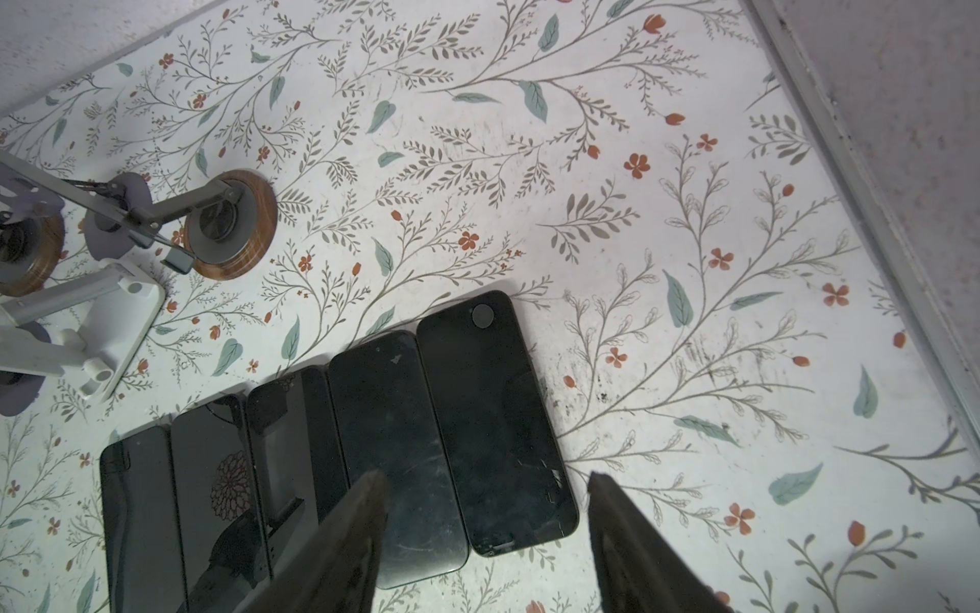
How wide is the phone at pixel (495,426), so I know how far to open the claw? 2.7 in
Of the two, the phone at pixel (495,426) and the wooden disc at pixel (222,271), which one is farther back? the wooden disc
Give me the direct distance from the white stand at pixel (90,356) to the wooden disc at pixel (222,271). 5.7 in
